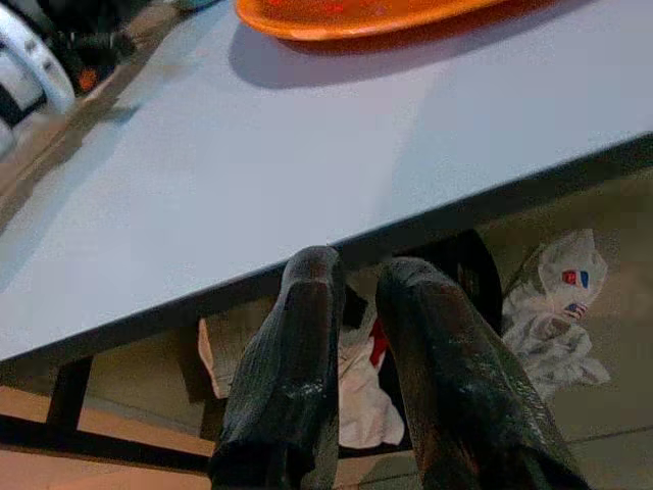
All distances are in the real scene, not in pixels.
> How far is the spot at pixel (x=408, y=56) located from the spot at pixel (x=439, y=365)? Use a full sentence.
Going straight from the spot at pixel (x=408, y=56) to the spot at pixel (x=439, y=365) covers 142 millimetres.
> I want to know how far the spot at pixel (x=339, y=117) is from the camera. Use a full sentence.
The camera is separated from the spot at pixel (x=339, y=117) by 168 millimetres.
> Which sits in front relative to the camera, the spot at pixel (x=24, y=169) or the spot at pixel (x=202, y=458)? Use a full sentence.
Of the spot at pixel (x=202, y=458) and the spot at pixel (x=24, y=169), the one nearer the lens is the spot at pixel (x=24, y=169).
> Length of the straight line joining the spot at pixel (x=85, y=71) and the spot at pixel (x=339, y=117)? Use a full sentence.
From the spot at pixel (x=85, y=71) to the spot at pixel (x=339, y=117) it is 158 millimetres.
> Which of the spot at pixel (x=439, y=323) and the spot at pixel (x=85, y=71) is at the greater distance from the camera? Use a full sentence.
Between the spot at pixel (x=439, y=323) and the spot at pixel (x=85, y=71), the one lying at greater depth is the spot at pixel (x=85, y=71).
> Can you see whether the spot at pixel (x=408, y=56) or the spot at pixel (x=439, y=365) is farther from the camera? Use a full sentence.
Comparing the spot at pixel (x=439, y=365) and the spot at pixel (x=408, y=56), the more distant object is the spot at pixel (x=408, y=56).
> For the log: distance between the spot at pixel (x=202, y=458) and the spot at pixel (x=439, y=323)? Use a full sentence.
The spot at pixel (x=439, y=323) lies at a distance from the spot at pixel (x=202, y=458) of about 650 millimetres.
